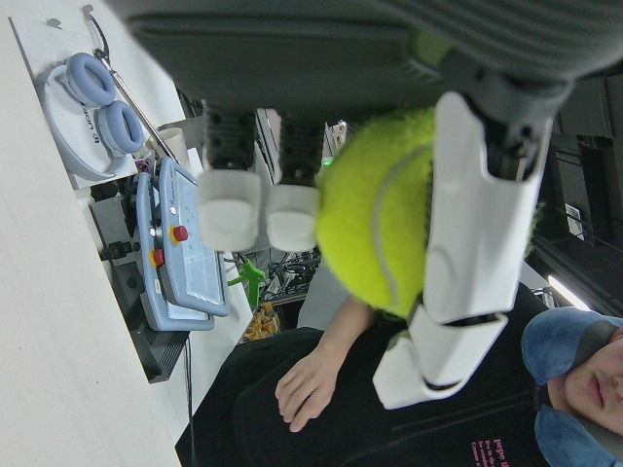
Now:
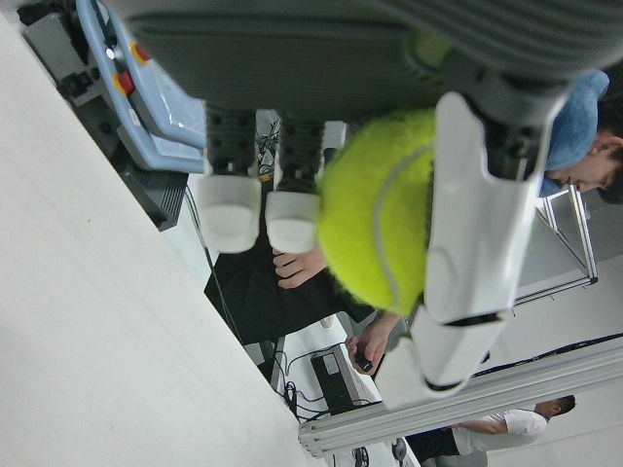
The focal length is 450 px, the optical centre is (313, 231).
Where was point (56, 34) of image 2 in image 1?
[115, 211]
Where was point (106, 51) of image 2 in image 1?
[150, 229]
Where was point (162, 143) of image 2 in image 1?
[174, 309]
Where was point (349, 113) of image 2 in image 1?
on the gripper
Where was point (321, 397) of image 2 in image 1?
out of view
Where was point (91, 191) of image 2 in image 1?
[105, 354]
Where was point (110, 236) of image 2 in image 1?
[110, 396]
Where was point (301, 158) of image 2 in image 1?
moved
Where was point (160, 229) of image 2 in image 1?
[152, 381]
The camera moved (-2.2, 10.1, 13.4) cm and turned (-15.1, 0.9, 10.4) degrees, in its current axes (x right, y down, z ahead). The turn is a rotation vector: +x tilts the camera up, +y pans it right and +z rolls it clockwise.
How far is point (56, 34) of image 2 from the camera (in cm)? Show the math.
Match in image 1: (115, 211)
Lens distortion: small
Without the rotation = (115, 211) rotated by (15.1, -0.9, -10.4) degrees = (88, 127)
Disparity in y = 127 - 34 = 93 px
Pixels from centre = 127 - 231 = -104 px
Depth = (focal length · move down - pixels from centre · move ahead) / disparity = (450 · 10.1 - (-104) · 13.4) / 93 = (4545 - (-1393.6)) / 93 = 5938.6 / 93 = 63.9 cm
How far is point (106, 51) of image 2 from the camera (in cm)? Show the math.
Match in image 1: (150, 229)
Lens distortion: small
Without the rotation = (150, 229) rotated by (15.1, -0.9, -10.4) degrees = (129, 140)
Disparity in y = 140 - 51 = 89 px
Pixels from centre = 140 - 231 = -91 px
Depth = (focal length · move down - pixels from centre · move ahead) / disparity = (450 · 10.1 - (-91) · 13.4) / 89 = (4545 - (-1219.4)) / 89 = 5764.4 / 89 = 64.8 cm
